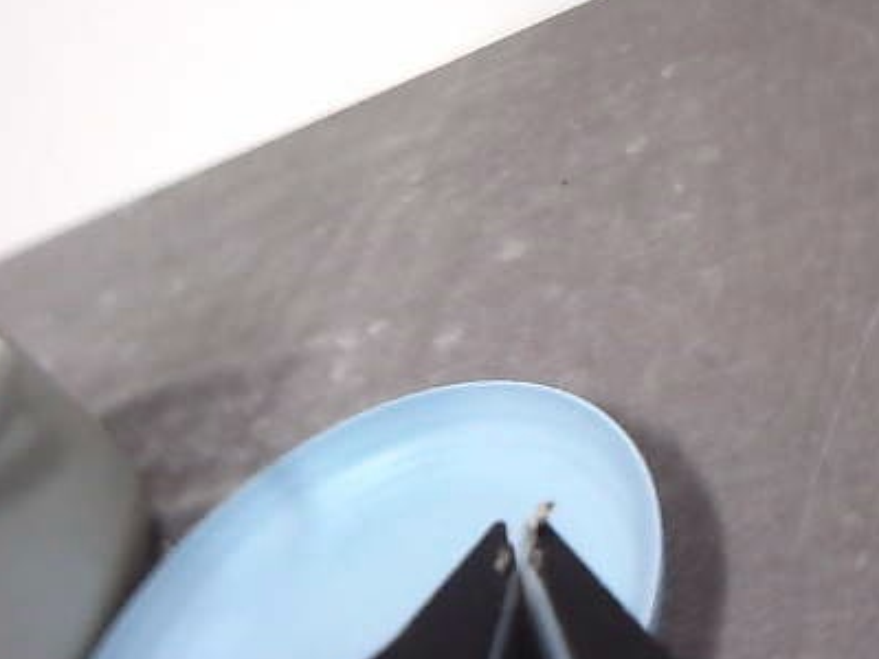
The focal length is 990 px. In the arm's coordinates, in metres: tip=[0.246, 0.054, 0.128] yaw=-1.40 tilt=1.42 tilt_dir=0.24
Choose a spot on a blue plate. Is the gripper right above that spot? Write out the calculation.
Blue plate: pixel (328, 581)
Going straight down, the gripper lands: below the picture
Gap right in the picture: about -0.124 m
Gap up in the picture: about 0.153 m
Picture right, in the arm's axes = (cos(yaw), sin(yaw)) = (cos(-1.40), sin(-1.40)) = (0.170, -0.985)
Picture up, in the arm's axes = (-sin(yaw), cos(yaw)) = (0.985, 0.170)
Move = gap right * picture right + gap up * picture up = -0.124 * (0.170, -0.985) + 0.153 * (0.985, 0.170) = (0.130, 0.148) m
Target = tip + move = (0.246, 0.054) + (0.130, 0.148) = (0.376, 0.202) m
Length of the move = sqrt(0.130^2 + 0.148^2) = 0.197 m
Lined up (within 0.02 m)? 0.197 >= 0.02, so no
